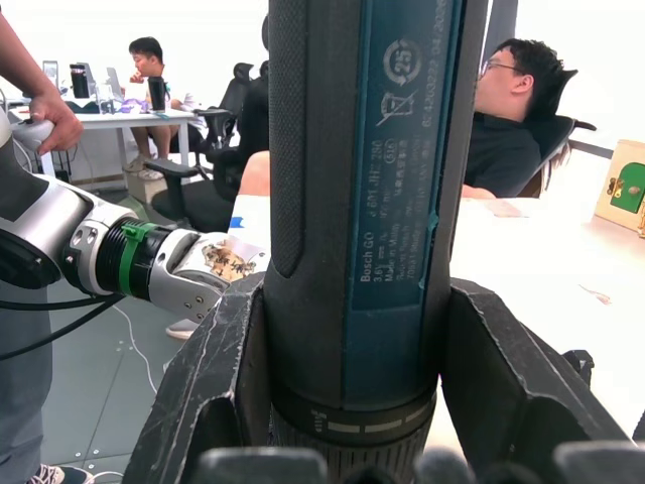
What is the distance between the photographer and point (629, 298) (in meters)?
0.424

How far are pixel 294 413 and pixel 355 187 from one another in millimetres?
49

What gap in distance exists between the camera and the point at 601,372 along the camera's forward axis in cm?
31.1

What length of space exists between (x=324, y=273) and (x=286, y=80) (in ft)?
0.104

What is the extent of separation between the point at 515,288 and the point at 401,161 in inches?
16.74

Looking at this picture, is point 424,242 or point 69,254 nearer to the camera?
point 424,242

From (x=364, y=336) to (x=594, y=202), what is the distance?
0.845m

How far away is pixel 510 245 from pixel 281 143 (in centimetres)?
54.7

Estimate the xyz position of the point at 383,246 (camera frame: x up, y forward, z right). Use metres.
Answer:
(-0.001, 0.065, 0.010)

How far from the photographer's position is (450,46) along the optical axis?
0.192ft

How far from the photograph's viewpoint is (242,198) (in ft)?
2.233

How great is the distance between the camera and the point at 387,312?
69mm

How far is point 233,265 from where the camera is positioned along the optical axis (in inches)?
10.30

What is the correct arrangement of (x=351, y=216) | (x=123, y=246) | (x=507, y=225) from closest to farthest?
1. (x=351, y=216)
2. (x=123, y=246)
3. (x=507, y=225)

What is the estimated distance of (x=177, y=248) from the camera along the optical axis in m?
0.267

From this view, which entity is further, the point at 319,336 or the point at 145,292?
the point at 145,292

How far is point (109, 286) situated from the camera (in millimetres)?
277

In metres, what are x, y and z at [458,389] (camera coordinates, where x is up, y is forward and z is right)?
(-0.029, 0.076, 0.026)

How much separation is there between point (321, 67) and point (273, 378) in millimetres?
61

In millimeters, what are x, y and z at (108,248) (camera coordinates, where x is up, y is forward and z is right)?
(-6, 268, -147)

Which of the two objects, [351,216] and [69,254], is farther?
[69,254]

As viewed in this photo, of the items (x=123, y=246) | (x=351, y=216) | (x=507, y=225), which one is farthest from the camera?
(x=507, y=225)

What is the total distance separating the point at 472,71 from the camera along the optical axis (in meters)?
0.061
